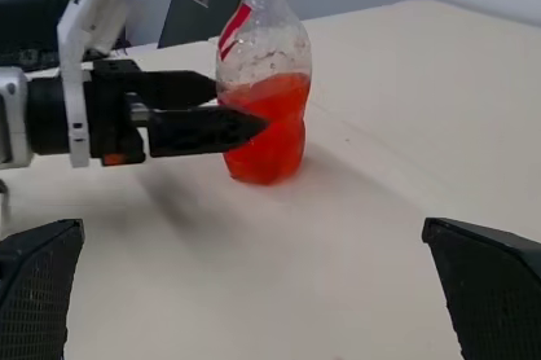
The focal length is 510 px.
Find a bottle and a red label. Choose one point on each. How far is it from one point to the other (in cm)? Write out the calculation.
Bottle: pixel (264, 49), depth ≈ 33.0 cm
Red label: pixel (227, 42), depth ≈ 33.4 cm
Difference in the image plane ≈ 2.5 cm
Depth difference = 33.4 − 33.0 = 0.4 cm
Straight-line distance = √(difference in the image plane² + depth difference²) = √(2.5² + 0.4²) = 2.5 cm
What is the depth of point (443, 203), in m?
0.348
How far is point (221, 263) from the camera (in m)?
0.309
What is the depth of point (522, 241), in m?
0.081
